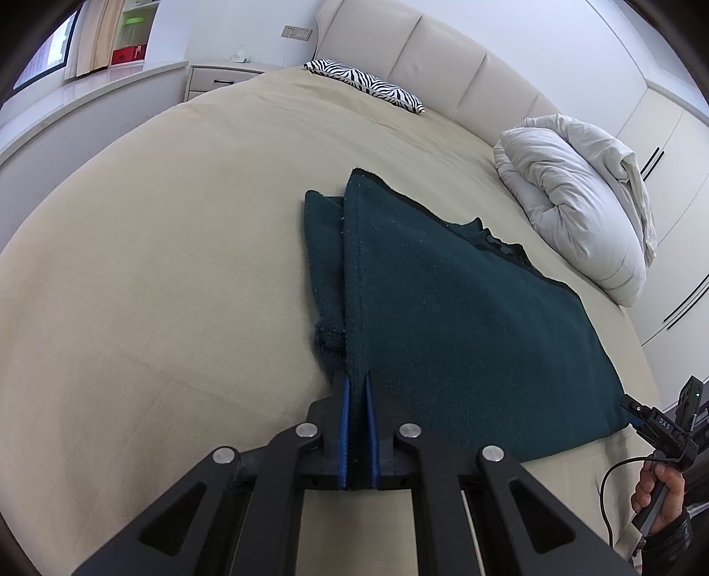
Input: Determine the distance from the bundled white duvet at 576,212 to the zebra-print pillow at 364,84. Measure in cm.
Output: Approx. 95.3 cm
Input: How much more remote from the camera is the bundled white duvet at 576,212 than the dark green fleece garment at 465,318, in cm?
Output: Approx. 25.7 cm
Input: how far away is point 309,306 from the beige bed at 155,266
Measure in cm.
Output: Approx. 9.6 cm
Input: Check if the beige bed at 155,266 is closer to camera than the zebra-print pillow at 364,84.
Output: Yes
Input: How far into the scene is point 368,390, counting from the camera, in cm?
Output: Approx. 10.4 cm
Input: When you look at this photo, can you tell me which of the two, point 187,315 or point 465,161, is positioned farther away from the camera that took it?
Output: Point 465,161
Input: Compute the depth of point 502,322 in camera coordinates. Measure in cm.
Output: Approx. 19.5 cm
Input: How far from the camera would you say point 504,352 is, in cm?
Output: Approx. 18.0 cm
